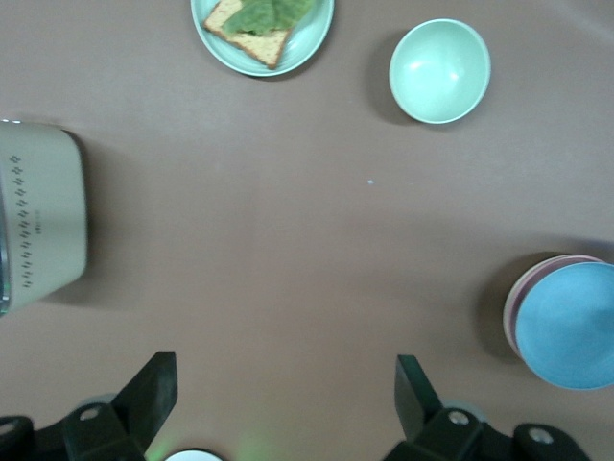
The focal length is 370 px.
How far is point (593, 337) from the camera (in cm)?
57.4
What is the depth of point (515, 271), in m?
0.609
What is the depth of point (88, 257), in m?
0.616
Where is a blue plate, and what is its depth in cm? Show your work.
Location: (571, 326)
Edges: (564, 266), (564, 387)
Size in pixels = 387 − 266 = 121 px
Actual size ≈ 19.2 cm
Distance from the camera = focal length × actual size ÷ size in pixels = 370 × 19.2 ÷ 121 = 58.7 cm
